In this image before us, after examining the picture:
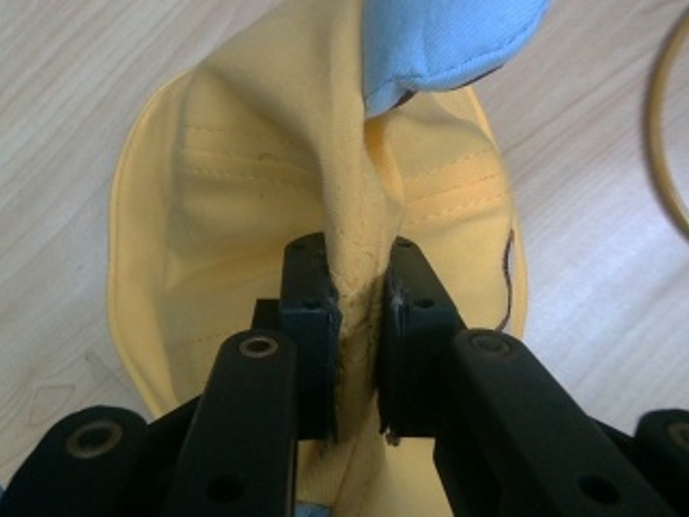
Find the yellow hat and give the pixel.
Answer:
(203,194)

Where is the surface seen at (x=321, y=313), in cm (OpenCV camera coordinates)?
(-0.4, 0.9, 8.0)

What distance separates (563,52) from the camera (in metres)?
0.23

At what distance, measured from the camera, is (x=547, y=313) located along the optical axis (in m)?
0.23

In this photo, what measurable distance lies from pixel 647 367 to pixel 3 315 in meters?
0.32

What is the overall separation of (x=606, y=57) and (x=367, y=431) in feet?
0.73

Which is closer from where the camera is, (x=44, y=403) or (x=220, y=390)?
(x=220, y=390)

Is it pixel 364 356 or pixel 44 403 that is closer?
pixel 364 356

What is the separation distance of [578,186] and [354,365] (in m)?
0.18

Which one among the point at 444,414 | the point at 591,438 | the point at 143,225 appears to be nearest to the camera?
the point at 591,438

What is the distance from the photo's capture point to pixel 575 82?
0.754ft

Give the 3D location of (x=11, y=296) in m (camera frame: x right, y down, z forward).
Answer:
(-0.171, 0.019, 0.226)

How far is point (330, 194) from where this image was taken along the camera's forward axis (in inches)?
3.57

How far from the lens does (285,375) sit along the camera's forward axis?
6.6 cm

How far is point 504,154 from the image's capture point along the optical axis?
22.9 cm

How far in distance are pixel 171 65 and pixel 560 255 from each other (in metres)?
0.21

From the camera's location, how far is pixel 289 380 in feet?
0.22

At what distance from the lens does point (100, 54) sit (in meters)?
0.23
